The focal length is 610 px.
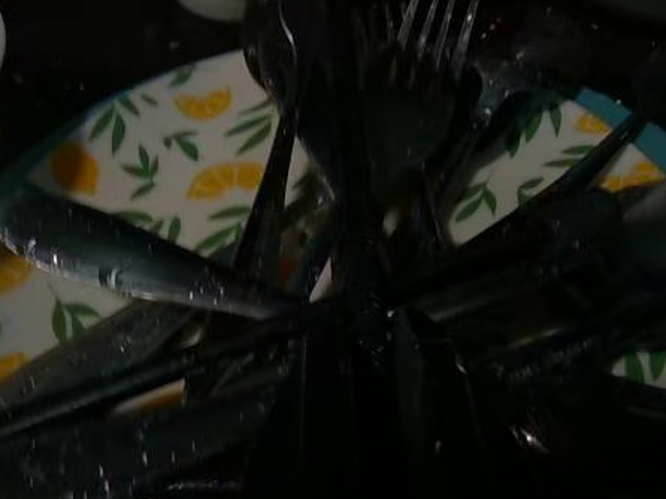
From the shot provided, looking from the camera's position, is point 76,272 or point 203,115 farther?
point 203,115

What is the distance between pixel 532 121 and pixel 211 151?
9.8cm

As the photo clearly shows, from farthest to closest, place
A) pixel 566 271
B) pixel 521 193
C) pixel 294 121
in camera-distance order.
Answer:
pixel 521 193 → pixel 294 121 → pixel 566 271

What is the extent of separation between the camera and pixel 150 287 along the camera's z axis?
0.368ft

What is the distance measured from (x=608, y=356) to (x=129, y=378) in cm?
8.5

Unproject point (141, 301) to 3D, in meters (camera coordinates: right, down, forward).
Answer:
(-0.038, 0.010, 0.120)

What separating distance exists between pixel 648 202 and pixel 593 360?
1.37 inches

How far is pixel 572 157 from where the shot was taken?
178mm

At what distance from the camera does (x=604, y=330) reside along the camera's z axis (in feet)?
0.365

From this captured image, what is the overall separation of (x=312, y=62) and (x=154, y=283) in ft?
0.223

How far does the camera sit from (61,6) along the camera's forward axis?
0.274 m

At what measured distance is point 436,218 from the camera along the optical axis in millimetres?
128

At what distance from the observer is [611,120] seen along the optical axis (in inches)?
7.22

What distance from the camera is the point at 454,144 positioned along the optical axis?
0.154 m

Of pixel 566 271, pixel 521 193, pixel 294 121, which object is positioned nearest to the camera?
pixel 566 271

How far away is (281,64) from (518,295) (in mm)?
82

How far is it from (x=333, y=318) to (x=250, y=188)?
3.39 inches

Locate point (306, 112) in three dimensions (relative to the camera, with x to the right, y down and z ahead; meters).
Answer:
(-0.006, -0.031, 0.139)

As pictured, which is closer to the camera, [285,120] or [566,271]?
[566,271]

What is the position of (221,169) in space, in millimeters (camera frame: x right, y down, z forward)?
(-33, -24, 184)

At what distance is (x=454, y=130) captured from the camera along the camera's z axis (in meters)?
0.158

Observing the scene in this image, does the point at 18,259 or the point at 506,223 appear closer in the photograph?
the point at 506,223

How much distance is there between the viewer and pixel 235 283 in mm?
112
